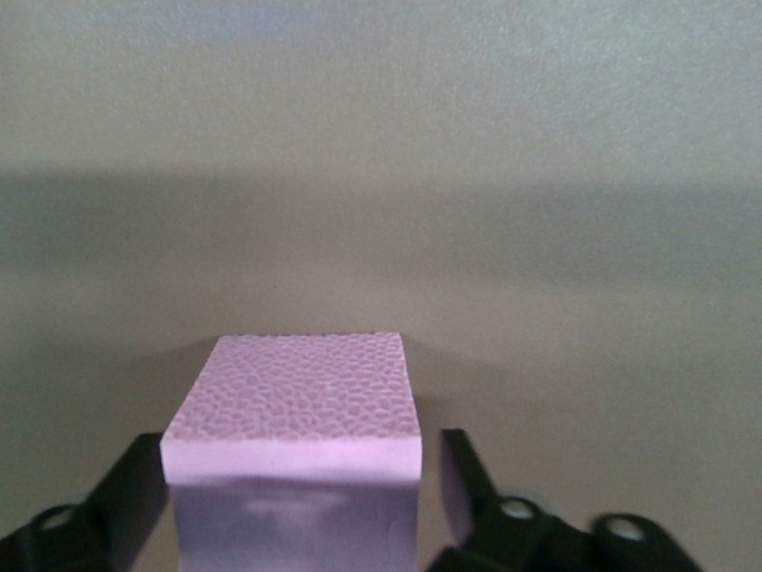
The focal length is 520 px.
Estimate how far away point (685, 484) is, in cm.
18.3
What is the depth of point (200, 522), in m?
0.121
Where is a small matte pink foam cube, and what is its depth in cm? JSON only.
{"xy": [292, 442], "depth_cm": 11.6}
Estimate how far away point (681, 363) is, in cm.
17.2
